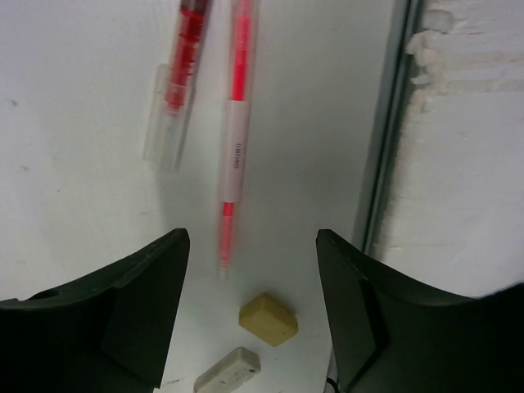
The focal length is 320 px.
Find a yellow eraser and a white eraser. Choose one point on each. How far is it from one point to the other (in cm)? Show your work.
Yellow eraser: pixel (267, 318), depth ≈ 19.1 cm
White eraser: pixel (228, 370), depth ≈ 22.2 cm
Offset across the image ≈ 5.5 cm
Depth offset = 22.2 - 19.1 = 3.1 cm
Distance = √(offset across the image² + depth offset²) = √(5.5² + 3.1²) = 6.3 cm
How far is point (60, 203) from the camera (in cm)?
16.0
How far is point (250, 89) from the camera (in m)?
0.136
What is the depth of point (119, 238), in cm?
17.2
